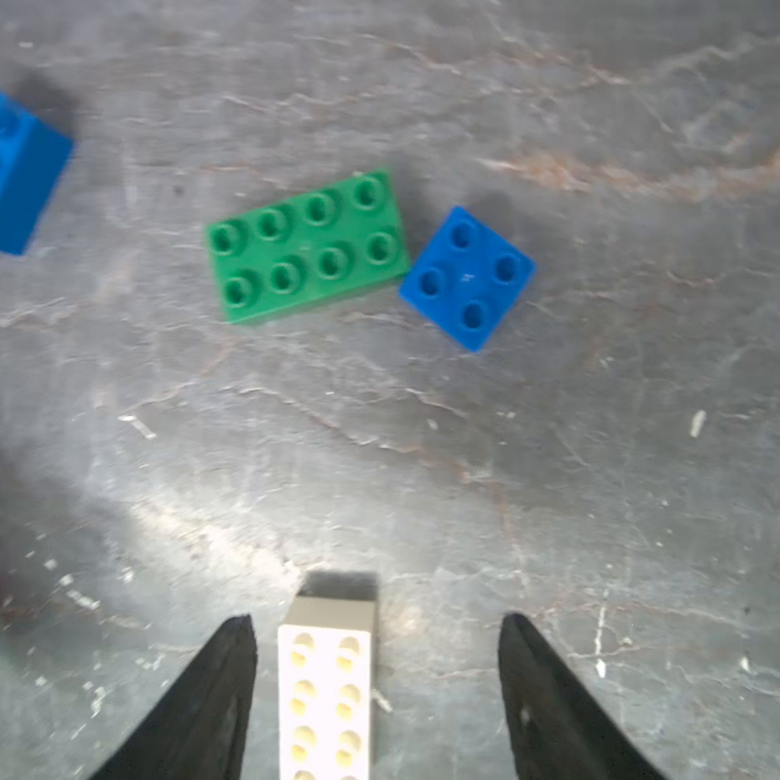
**Measured directly from the gripper's fingertips, is the green brick @ column 309, row 246 at most 21 centimeters away?**
yep

**Locate the white brick @ column 325, row 696 first; is the small blue brick @ column 468, row 277 on its left or right side in the image?**
right

**Does the white brick @ column 325, row 696 need to move down or up in the image so that it reaches the green brick @ column 309, row 246?**
up

**in the photo, does the small blue brick @ column 468, row 277 have to go down or up to get to the white brick @ column 325, row 696?**
down

